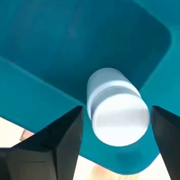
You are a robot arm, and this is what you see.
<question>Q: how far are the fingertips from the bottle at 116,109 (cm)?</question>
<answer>1.4</answer>
